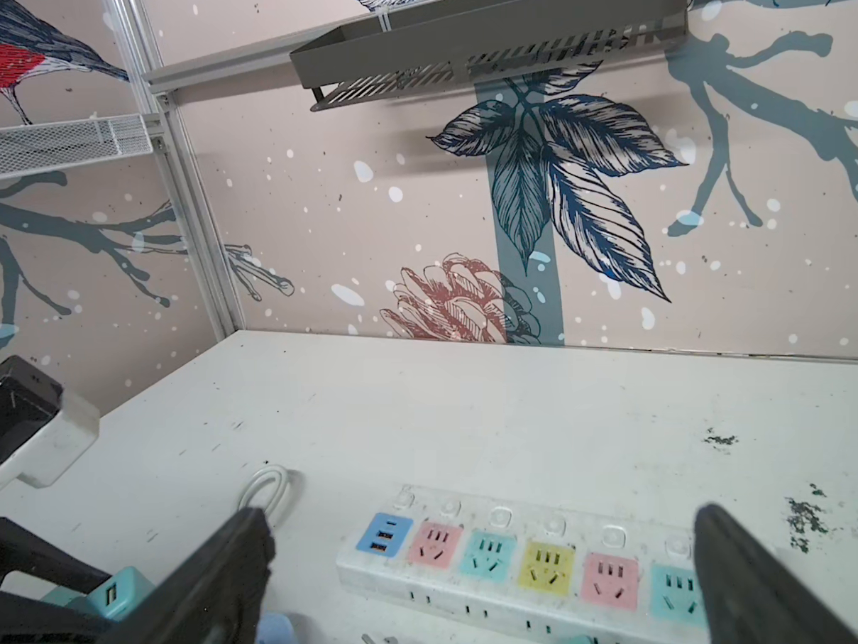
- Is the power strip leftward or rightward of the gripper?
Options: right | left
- right
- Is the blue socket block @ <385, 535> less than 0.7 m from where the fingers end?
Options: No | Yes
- Yes
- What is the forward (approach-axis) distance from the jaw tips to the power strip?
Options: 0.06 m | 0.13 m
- 0.13 m
